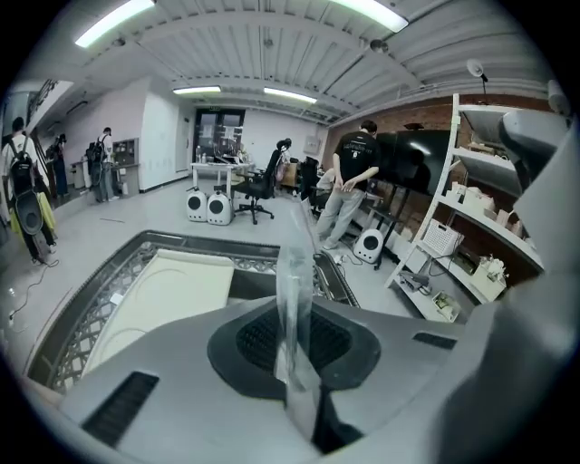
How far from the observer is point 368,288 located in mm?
1205

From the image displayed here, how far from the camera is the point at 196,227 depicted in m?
1.558

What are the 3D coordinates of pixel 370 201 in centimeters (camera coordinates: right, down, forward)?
(159.7, -54.6, 237.7)

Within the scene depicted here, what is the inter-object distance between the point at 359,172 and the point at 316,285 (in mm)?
1324

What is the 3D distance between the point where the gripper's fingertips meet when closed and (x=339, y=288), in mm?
262

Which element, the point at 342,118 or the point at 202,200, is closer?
the point at 202,200

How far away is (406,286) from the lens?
99.0 cm

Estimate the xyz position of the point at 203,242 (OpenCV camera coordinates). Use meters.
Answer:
(-0.253, 0.038, 0.370)

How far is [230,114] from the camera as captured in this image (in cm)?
362.2

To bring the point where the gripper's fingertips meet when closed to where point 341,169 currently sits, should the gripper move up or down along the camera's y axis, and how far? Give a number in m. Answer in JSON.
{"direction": "up", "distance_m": 0.703}

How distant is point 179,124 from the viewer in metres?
2.788

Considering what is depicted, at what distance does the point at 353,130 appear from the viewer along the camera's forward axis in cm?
283.2

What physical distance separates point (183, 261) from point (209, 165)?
1794mm

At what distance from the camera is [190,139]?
3.591m

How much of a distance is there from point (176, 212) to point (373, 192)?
339.6 cm

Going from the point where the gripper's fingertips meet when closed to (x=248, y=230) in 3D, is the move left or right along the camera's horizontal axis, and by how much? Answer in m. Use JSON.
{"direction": "left", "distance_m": 0.519}

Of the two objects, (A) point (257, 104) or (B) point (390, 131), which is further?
(A) point (257, 104)

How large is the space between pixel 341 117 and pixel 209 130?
437.2cm

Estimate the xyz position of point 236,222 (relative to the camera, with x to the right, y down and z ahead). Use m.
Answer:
(-0.725, -0.104, 1.872)

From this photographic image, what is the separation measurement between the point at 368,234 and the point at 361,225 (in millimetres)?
1190

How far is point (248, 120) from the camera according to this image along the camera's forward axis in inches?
149.56

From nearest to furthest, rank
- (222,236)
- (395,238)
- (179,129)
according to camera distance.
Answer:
(222,236) < (395,238) < (179,129)

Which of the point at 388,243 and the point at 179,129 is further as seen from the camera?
the point at 179,129

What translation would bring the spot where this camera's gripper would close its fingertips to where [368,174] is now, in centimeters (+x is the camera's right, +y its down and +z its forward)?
(76.4, -58.4, 103.1)

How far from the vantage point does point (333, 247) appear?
5.787 ft

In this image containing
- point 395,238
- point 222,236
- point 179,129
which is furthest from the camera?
point 179,129

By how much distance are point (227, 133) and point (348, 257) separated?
17.092 ft
